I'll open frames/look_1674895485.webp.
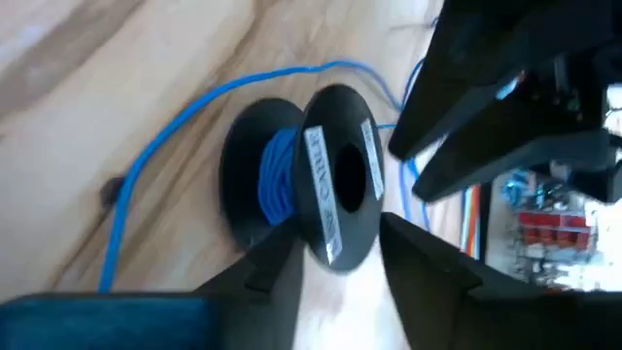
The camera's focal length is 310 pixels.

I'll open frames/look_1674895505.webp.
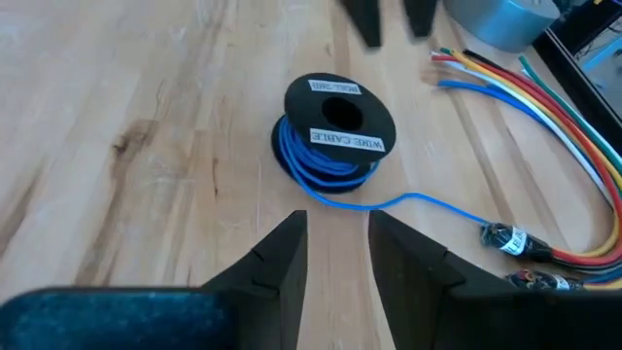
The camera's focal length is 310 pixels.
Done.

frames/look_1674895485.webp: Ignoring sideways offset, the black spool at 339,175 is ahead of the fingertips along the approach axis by 0.007 meters.
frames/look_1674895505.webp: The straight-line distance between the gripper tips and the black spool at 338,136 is 0.069 meters.
